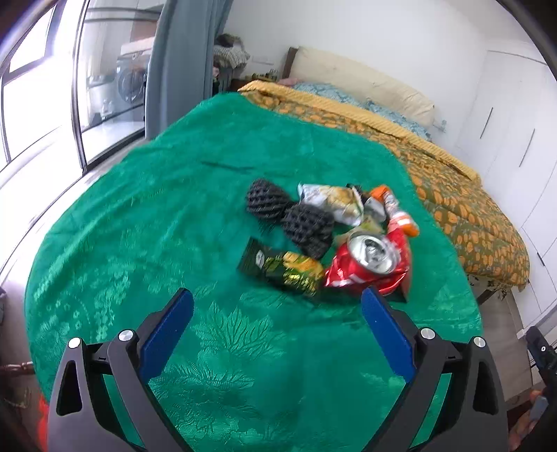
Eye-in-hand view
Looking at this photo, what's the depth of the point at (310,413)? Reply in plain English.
Looks like 11.8 cm.
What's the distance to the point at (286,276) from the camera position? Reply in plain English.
About 19.3 cm from the camera.
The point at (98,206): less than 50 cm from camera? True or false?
True.
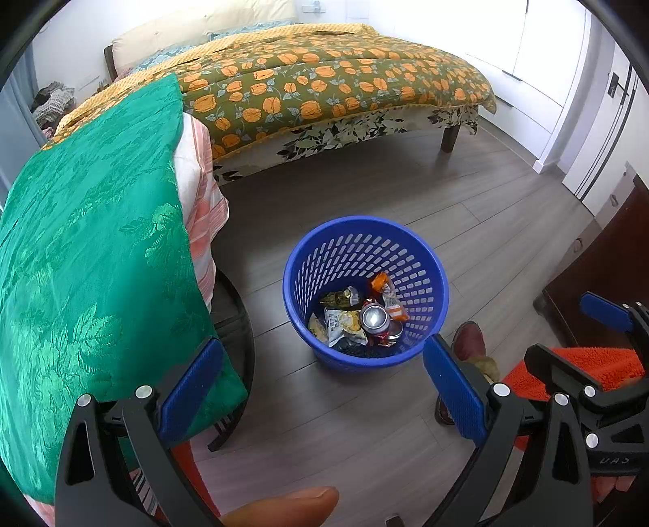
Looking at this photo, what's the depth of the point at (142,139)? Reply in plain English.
Looks like 21.4 cm.
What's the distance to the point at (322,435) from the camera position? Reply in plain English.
About 46.8 cm from the camera.
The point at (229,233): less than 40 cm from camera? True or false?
False.
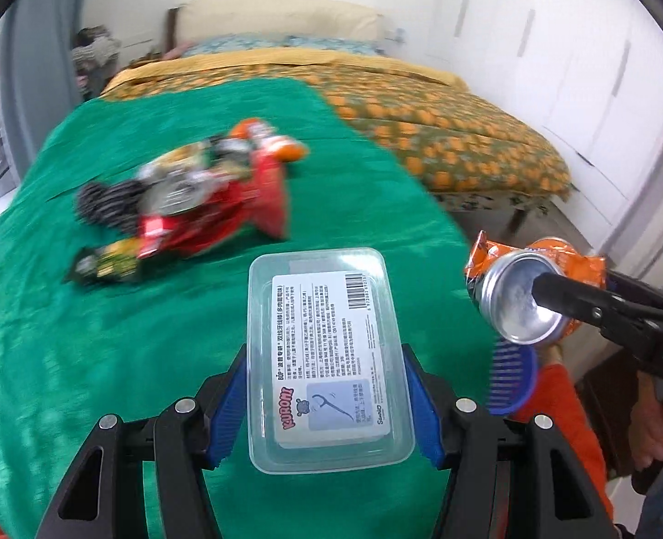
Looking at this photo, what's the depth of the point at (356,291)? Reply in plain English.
Looks like 11.1 cm.
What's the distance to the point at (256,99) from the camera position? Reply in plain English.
About 50.9 cm from the camera.
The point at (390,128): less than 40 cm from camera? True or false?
False.
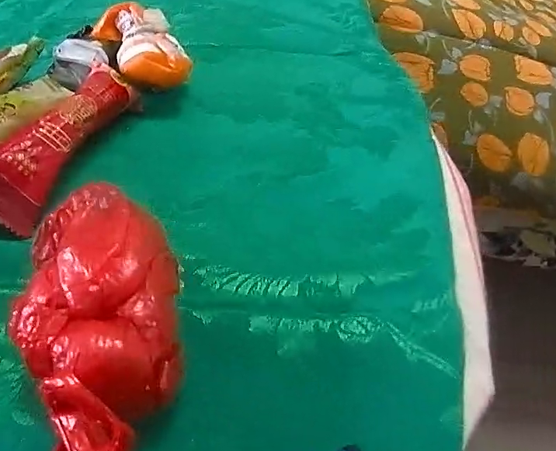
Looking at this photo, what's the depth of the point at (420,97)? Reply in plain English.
Looks like 28.4 cm.
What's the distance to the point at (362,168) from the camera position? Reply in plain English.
About 22.3 cm from the camera.
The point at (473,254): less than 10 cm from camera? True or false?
False.
